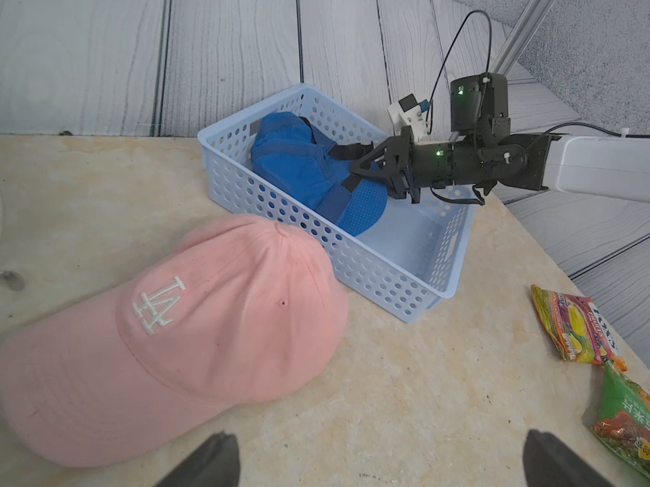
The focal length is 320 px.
Which piece, right or left, would the blue baseball cap at (304, 166) land in if the picture were sliced top to bottom at a point between the pink baseball cap at (181, 335) and the blue baseball cap at (304, 166)?
(1) left (2) right
(2)
If the pink baseball cap at (181, 335) and the blue baseball cap at (304, 166) were swept leftward together in the camera's view, which of the blue baseball cap at (304, 166) or the pink baseball cap at (181, 335) would be at the back, liable to be bumped from behind?
(1) the pink baseball cap (2) the blue baseball cap
(2)
Does the blue baseball cap at (304, 166) fail to be farther from the camera than the pink baseball cap at (181, 335)?
(1) yes (2) no
(2)
Would the blue baseball cap at (304, 166) lead if the blue baseball cap at (304, 166) and the pink baseball cap at (181, 335) got reeled in toward the camera together?
(1) yes (2) no
(2)
